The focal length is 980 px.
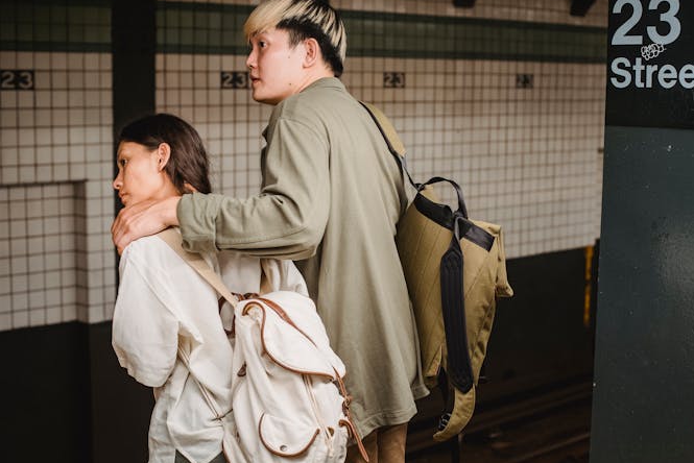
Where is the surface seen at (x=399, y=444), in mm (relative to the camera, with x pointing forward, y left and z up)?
(3180, -169, -690)

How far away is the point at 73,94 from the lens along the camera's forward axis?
16.0 feet

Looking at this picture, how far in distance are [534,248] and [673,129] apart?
4.72m

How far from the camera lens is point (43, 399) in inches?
201

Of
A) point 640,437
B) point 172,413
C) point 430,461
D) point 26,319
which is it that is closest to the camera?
point 172,413

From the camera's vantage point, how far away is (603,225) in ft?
9.91

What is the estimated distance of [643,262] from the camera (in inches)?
115

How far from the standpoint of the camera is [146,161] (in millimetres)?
2687

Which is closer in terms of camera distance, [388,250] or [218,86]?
[388,250]

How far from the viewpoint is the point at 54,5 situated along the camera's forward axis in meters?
4.77

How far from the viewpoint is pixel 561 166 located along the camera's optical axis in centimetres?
772

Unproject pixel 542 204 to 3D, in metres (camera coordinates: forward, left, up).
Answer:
(7.55, -1.50, 0.20)

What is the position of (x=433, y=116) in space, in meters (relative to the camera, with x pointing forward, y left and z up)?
(6.70, -0.59, 0.79)

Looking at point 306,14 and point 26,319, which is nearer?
point 306,14

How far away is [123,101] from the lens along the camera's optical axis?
5.06 m

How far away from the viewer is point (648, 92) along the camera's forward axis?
2.86 metres

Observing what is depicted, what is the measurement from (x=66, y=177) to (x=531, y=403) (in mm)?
3770

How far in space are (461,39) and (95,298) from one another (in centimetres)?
322

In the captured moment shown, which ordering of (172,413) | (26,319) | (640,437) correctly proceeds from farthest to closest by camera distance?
(26,319) → (640,437) → (172,413)

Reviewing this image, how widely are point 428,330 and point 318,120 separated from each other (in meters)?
0.77

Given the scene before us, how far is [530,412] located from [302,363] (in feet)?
15.5

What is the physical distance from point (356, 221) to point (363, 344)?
38cm
